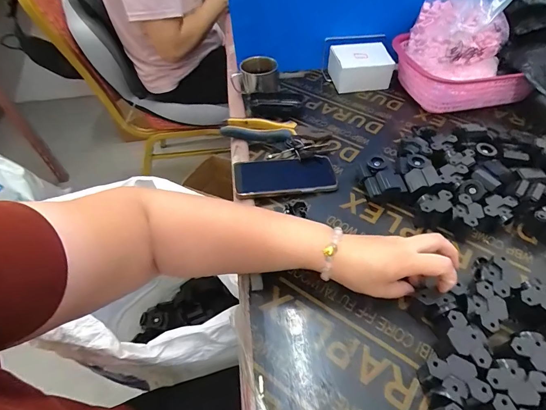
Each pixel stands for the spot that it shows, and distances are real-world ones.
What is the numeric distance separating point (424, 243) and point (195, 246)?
0.252 meters

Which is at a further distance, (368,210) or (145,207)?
(368,210)

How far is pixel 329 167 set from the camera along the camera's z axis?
0.533 m

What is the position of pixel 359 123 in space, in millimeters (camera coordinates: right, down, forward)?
(173, -161, 620)

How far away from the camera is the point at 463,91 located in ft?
1.883

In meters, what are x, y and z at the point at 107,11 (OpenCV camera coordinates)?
(-0.459, -0.543, 0.939)

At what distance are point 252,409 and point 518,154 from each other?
21.02 inches

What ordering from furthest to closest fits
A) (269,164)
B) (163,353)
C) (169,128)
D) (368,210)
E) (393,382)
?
1. (169,128)
2. (269,164)
3. (368,210)
4. (163,353)
5. (393,382)

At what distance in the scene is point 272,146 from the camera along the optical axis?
0.577 m

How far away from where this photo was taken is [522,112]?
24.46 inches

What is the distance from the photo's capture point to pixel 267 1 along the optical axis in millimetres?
746

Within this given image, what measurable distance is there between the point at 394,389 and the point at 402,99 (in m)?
0.572

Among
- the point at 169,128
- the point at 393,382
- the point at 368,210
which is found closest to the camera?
the point at 393,382

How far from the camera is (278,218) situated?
1.215 feet

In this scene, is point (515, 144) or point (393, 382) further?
point (515, 144)

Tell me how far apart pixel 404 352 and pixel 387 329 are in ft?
0.095

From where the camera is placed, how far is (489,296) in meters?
0.335

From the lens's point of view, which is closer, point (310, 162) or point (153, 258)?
point (153, 258)

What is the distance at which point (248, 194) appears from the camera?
1.610 feet

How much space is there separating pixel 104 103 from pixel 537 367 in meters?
1.252

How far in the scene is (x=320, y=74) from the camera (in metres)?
0.748

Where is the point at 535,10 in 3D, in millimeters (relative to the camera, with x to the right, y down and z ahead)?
(516, -382, 583)

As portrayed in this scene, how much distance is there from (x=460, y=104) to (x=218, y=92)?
721 millimetres
